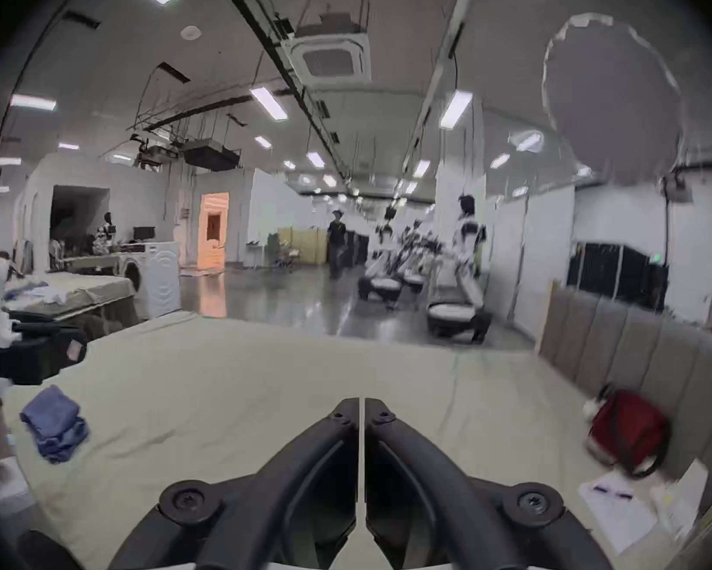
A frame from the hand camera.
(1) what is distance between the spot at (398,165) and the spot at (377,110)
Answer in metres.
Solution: Straight line: 2.1 m.
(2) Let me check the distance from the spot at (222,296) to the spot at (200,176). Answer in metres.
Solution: I'd say 5.7 m.
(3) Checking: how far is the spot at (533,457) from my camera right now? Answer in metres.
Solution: Estimated at 0.4 m.
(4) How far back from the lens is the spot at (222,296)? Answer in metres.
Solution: Around 3.6 m.
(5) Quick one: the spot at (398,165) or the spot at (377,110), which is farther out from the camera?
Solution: The farther one is the spot at (398,165).
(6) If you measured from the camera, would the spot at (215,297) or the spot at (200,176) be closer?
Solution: Pretty sure it's the spot at (215,297).
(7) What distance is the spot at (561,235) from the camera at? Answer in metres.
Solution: I'd say 2.0 m.
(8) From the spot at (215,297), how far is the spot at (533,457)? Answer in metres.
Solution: Looks like 4.1 m.
